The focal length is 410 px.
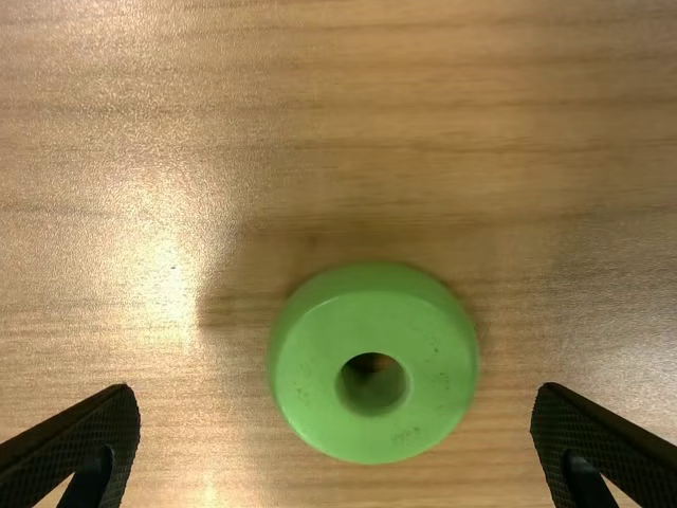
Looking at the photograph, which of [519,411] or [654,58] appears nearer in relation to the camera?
[654,58]

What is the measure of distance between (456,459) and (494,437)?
1.4cm

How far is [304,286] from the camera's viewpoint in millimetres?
103

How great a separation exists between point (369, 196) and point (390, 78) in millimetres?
28

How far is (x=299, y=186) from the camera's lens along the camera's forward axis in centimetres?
10.5

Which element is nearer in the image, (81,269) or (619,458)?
(619,458)

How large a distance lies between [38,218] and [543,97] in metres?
0.13

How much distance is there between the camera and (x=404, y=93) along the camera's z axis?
0.320 feet

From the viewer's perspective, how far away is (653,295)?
11.1 centimetres

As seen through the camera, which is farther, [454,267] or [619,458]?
[454,267]

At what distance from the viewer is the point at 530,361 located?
118mm

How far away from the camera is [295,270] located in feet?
0.36

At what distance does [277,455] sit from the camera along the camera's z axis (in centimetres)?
13.0

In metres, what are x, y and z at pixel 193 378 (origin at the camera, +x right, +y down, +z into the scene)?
(-0.041, 0.037, 0.122)

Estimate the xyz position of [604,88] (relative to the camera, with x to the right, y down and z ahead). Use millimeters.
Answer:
(64, -40, 96)

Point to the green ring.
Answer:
(372,432)

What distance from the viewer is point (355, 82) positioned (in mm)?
97

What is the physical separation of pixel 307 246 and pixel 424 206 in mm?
32
